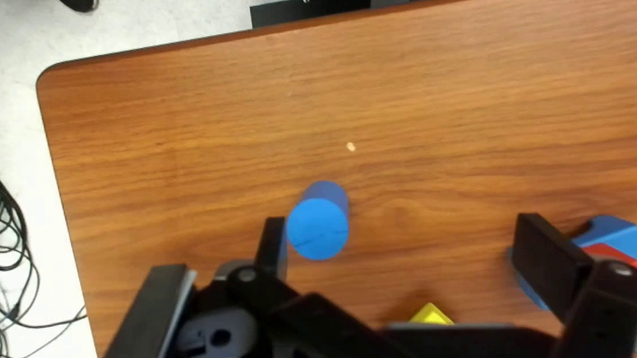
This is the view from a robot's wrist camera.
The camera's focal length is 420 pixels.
The surface at (389, 315) is at a depth of 26.8 cm.
The surface at (39, 165) sits 112.6 cm from the camera.
Checking the surface at (19, 27) against the surface at (459, 160), the farther from the camera turns out to be the surface at (19, 27).
The depth of the surface at (499, 30) is 23.4 cm.
The surface at (260, 96) lies at roughly 25.2 cm from the camera.
The actual distance between the surface at (39, 165) and the surface at (260, 96) is close to 111.4 cm.
